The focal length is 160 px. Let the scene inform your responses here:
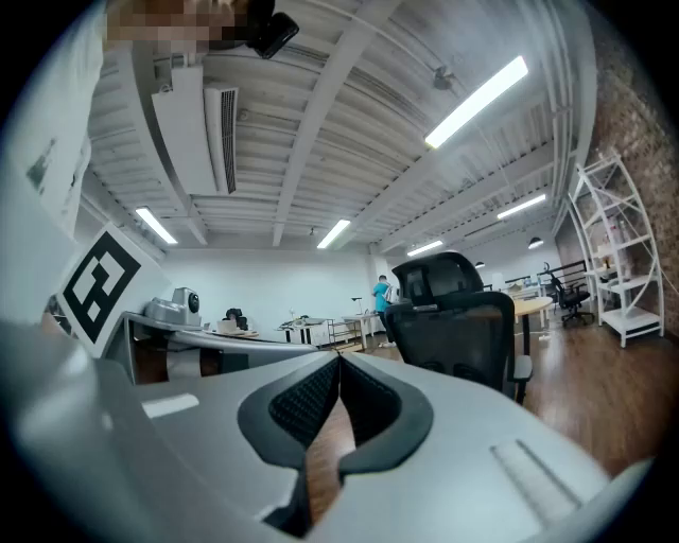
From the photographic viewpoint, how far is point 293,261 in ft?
13.488

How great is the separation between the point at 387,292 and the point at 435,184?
2.482m

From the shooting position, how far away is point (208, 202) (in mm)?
2311

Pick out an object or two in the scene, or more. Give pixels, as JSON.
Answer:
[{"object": "chair", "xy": [458, 325]}]

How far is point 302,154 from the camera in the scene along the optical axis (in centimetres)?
159.1

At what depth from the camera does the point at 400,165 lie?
2.233 metres

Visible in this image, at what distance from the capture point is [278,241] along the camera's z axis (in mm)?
3710

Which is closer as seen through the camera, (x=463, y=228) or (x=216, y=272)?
(x=216, y=272)

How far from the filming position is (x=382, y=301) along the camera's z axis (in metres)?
3.608

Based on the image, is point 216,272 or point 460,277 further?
point 216,272

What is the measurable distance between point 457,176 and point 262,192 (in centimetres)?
360.6

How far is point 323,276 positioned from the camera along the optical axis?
442.6cm

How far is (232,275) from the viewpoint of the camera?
3.380m

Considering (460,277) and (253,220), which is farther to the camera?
(253,220)

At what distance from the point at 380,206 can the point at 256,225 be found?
277.1 cm

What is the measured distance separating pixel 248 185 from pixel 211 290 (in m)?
2.510

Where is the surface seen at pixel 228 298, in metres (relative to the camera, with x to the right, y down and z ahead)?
(-2.585, 0.631, 3.244)

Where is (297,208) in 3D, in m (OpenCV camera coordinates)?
(-0.876, -1.280, 3.083)
